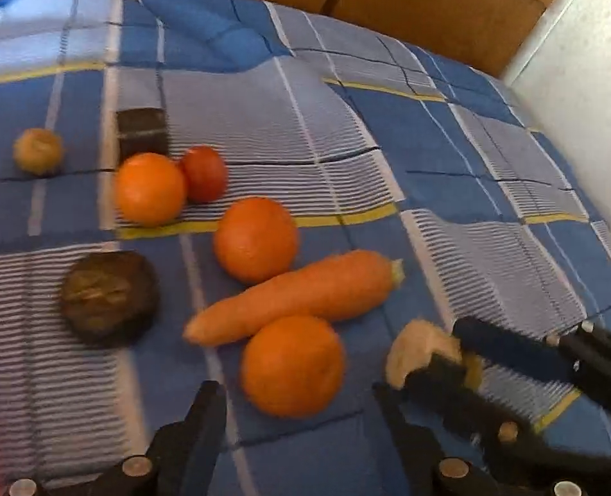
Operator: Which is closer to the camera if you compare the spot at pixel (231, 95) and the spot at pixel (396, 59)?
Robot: The spot at pixel (231, 95).
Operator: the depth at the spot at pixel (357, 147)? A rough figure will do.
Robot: 0.26 metres.
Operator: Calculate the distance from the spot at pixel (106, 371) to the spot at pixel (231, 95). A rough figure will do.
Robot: 0.21 metres.
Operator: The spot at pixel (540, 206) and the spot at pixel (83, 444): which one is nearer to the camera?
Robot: The spot at pixel (83, 444).
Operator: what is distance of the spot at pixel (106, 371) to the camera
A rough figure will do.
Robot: 0.14 metres.
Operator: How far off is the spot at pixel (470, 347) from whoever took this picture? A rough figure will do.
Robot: 0.17 metres.
